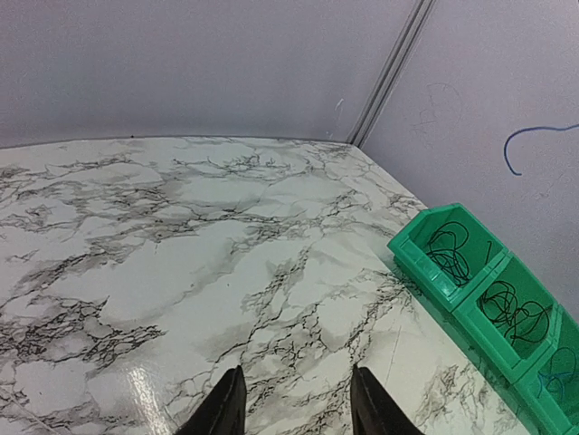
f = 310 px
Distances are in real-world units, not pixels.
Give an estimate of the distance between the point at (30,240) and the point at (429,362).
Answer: approximately 42.2 centimetres
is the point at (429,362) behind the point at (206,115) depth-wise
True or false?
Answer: false
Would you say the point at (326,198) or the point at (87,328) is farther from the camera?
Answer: the point at (326,198)
